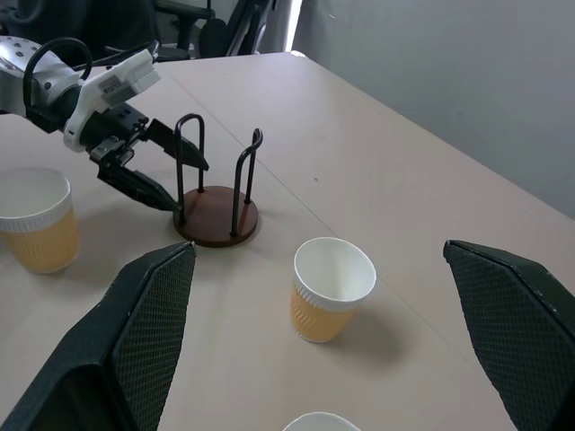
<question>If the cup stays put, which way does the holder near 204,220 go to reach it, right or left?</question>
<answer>right</answer>
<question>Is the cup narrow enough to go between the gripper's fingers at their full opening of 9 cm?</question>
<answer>yes</answer>
